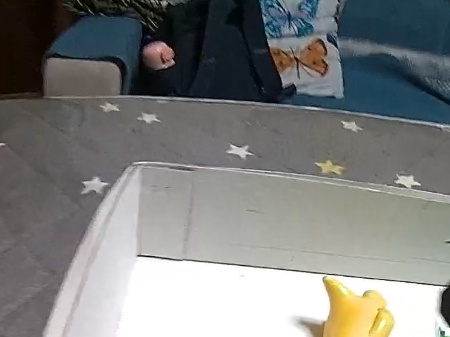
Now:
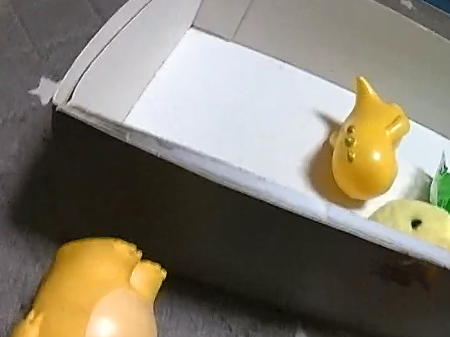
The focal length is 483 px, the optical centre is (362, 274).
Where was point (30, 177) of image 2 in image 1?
out of view
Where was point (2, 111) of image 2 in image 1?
out of view
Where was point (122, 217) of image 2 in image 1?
out of view
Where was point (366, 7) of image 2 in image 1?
[309, 188]
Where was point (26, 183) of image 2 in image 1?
out of view
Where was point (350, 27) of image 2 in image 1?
[300, 213]
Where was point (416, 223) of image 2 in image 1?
out of view
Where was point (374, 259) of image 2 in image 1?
out of view
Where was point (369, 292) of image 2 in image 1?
out of view
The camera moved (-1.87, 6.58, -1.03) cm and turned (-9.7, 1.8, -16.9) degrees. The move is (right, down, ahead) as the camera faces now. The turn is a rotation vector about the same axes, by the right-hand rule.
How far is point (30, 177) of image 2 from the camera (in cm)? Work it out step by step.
Same point in image 1: out of view, so can't triangulate
Depth ≈ 18.0 cm
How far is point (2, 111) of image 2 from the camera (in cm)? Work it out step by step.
Same point in image 1: out of view, so can't triangulate
Depth ≈ 18.7 cm
